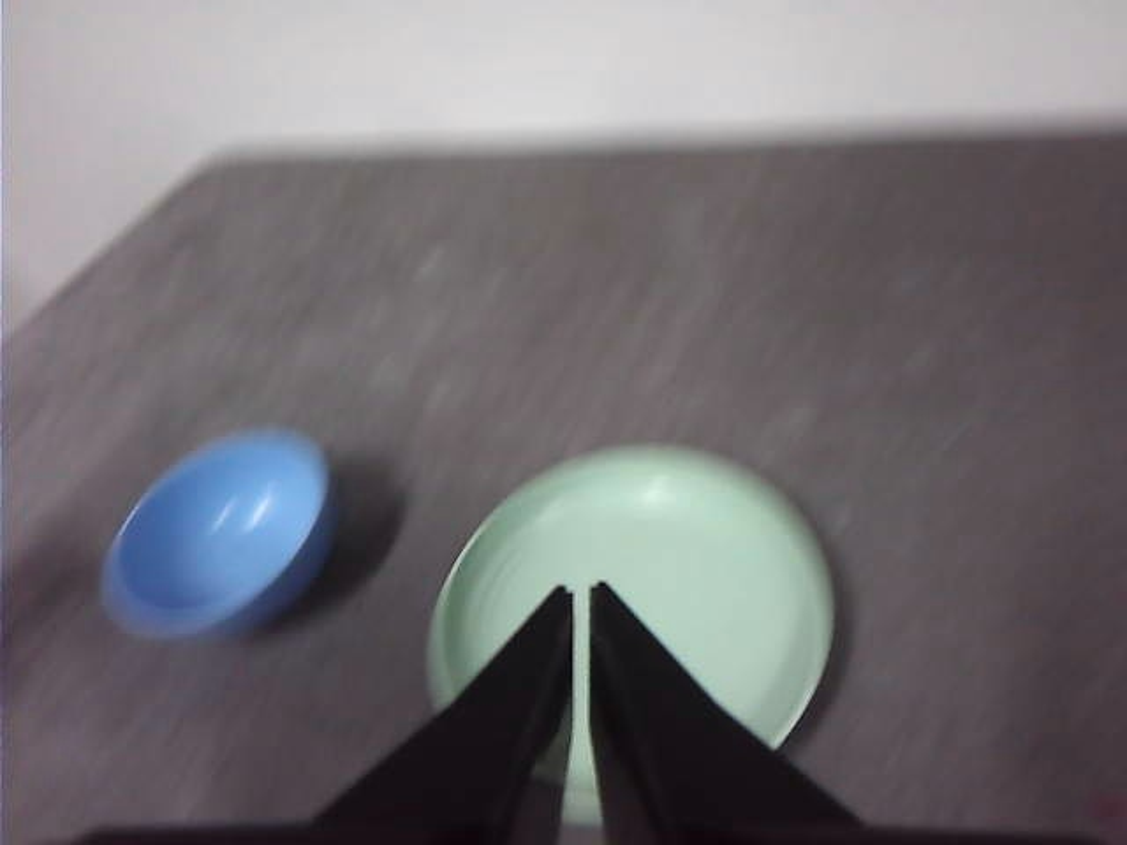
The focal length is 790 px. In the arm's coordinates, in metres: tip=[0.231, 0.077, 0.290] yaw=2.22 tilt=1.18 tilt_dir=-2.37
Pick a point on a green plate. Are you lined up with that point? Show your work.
Green plate: at (687, 565)
Where the gripper would land if it went straight down: below the image
Gap right in the image ≈ -0.016 m
Gap up in the image ≈ 0.183 m
Image right, in the arm's axes = (cos(yaw), sin(yaw)) = (cos(2.22), sin(2.22)) = (-0.605, 0.797)
Image up, in the arm's axes = (-sin(yaw), cos(yaw)) = (-0.797, -0.605)
Move = gap right × image right + gap up × image up = -0.016 × (-0.605, 0.797) + 0.183 × (-0.797, -0.605) = (-0.136, -0.123) m
Goal = tip + move = (0.231, 0.077) + (-0.136, -0.123) = (0.095, -0.046) m
Distance to move = √((-0.136)² + (-0.123)²) = 0.183 m
Lined up (within 0.02 m)? 0.183 ≥ 0.02, so no
